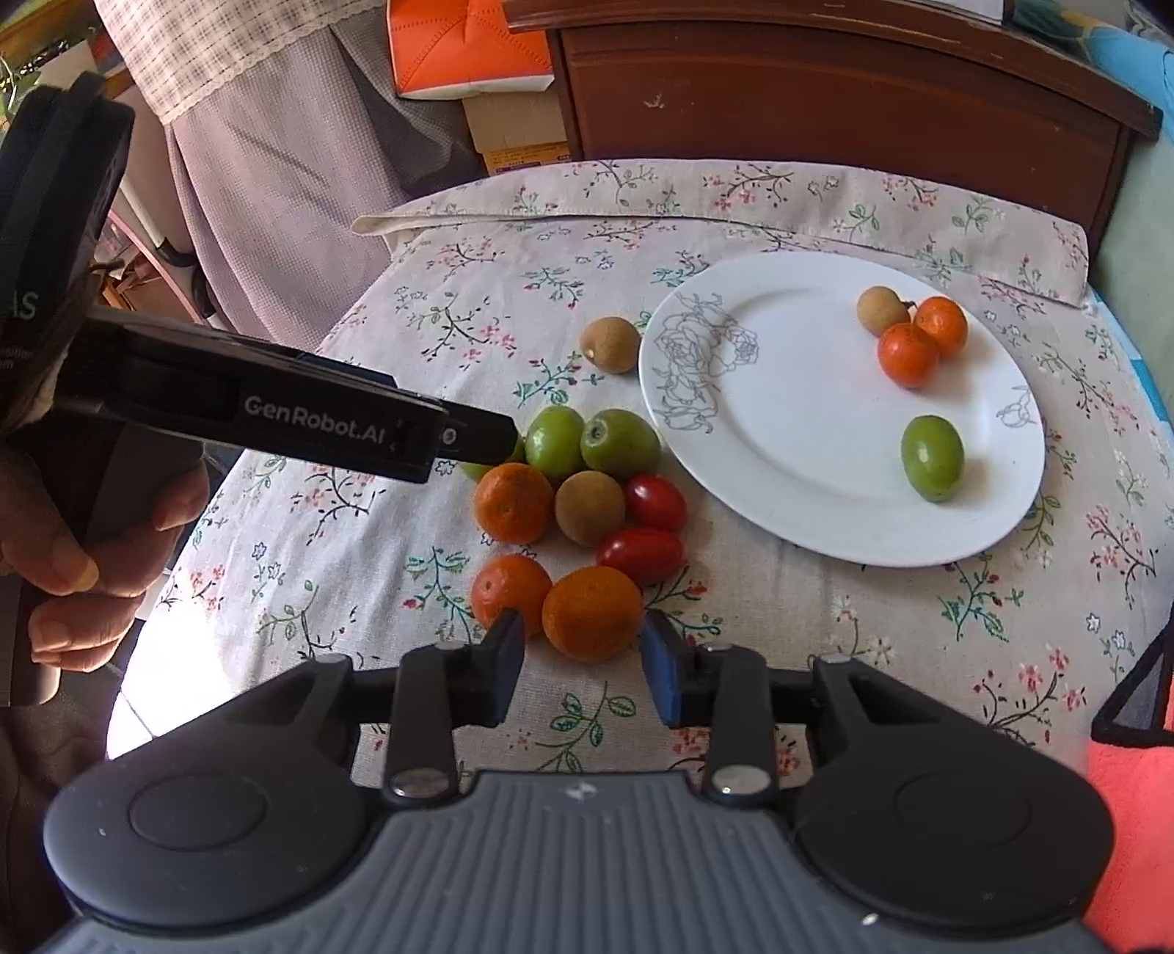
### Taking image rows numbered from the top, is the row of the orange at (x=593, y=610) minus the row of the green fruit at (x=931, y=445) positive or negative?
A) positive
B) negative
A

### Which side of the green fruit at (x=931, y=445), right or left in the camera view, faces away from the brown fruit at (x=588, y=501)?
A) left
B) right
B

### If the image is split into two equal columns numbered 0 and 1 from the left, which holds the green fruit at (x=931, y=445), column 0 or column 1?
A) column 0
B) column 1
B

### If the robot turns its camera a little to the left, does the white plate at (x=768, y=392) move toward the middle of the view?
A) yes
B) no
B

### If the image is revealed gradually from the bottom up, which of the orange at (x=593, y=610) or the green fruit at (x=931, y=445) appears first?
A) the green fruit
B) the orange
B

